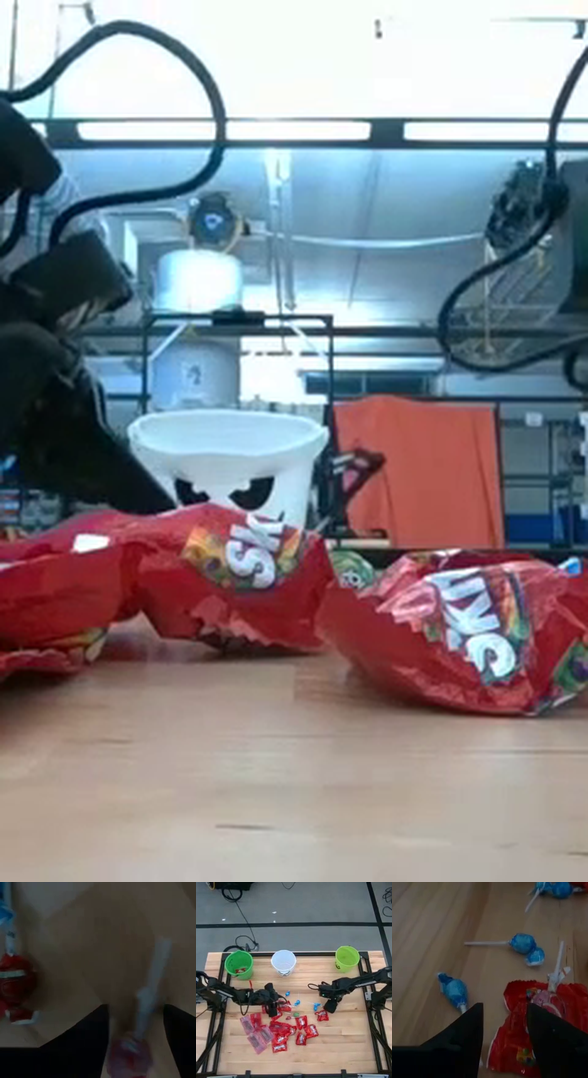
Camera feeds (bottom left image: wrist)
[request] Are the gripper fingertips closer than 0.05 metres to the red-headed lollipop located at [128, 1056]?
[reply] Yes
